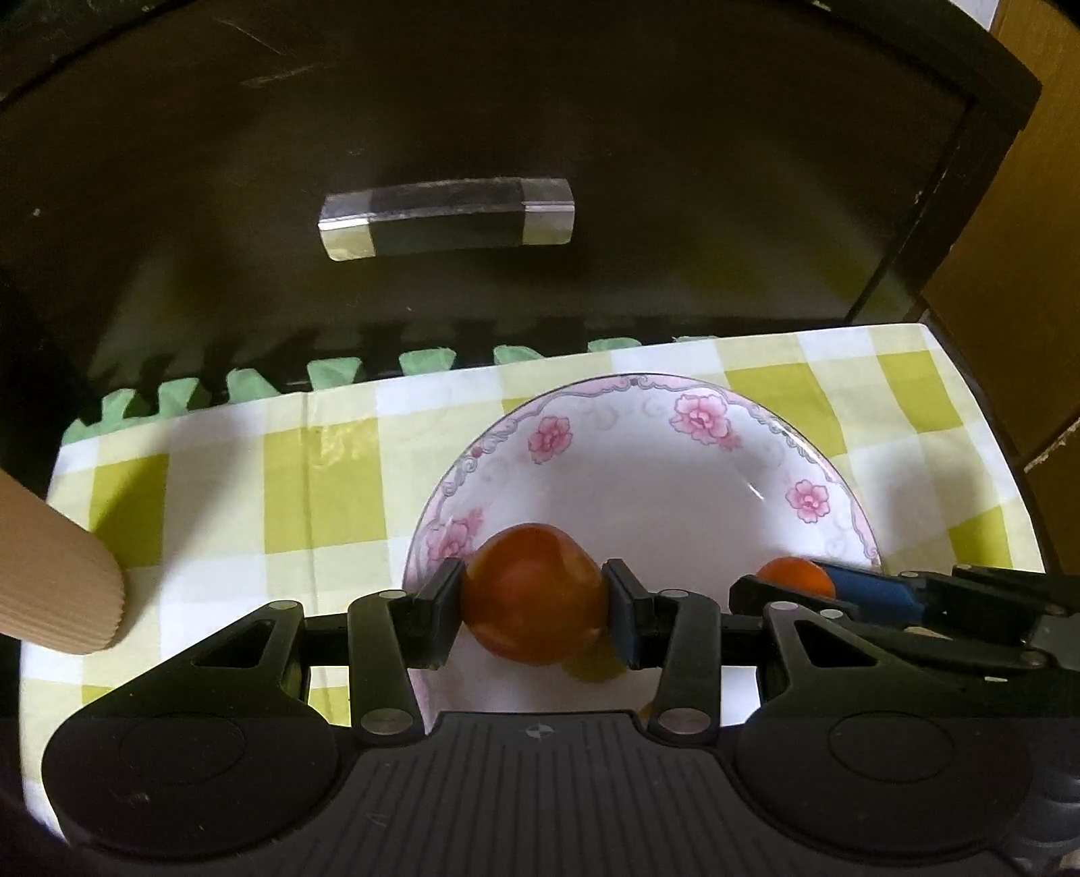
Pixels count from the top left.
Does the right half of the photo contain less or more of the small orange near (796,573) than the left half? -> more
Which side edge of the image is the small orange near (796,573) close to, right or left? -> right
